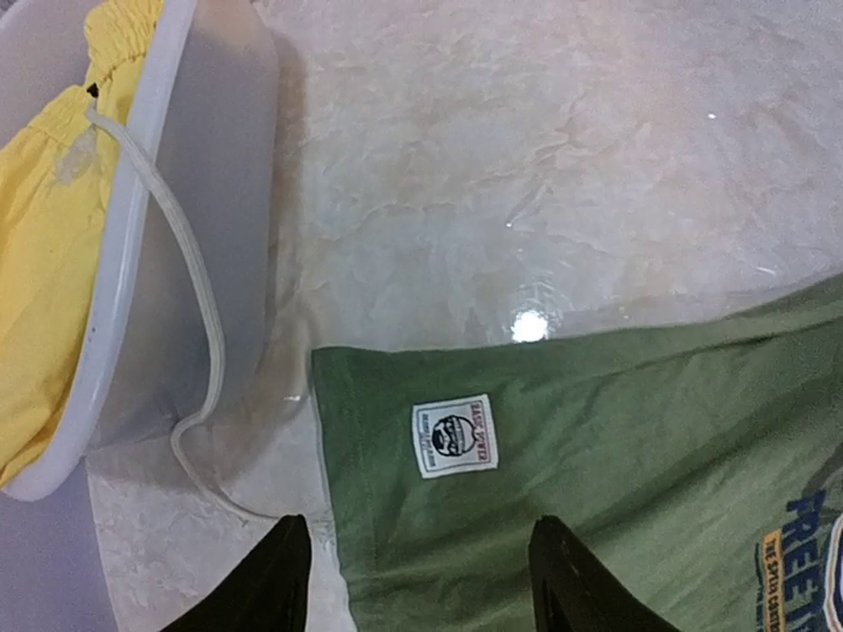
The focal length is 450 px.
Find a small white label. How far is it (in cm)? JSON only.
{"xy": [455, 441], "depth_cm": 22.7}
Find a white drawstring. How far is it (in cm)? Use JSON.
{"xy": [141, 163], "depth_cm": 11.4}
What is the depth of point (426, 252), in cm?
25.0
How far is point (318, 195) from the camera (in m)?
0.269
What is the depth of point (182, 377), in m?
0.171
